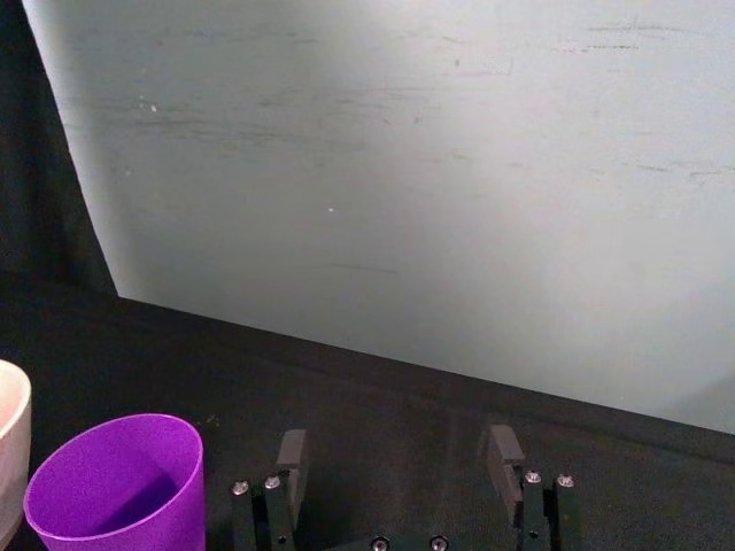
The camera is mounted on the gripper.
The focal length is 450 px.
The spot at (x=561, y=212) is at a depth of 592mm.
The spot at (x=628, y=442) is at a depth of 312mm.
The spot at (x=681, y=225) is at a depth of 548mm.
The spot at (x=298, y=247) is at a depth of 754mm.
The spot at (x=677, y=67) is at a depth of 493mm.
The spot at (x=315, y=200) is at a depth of 711mm.
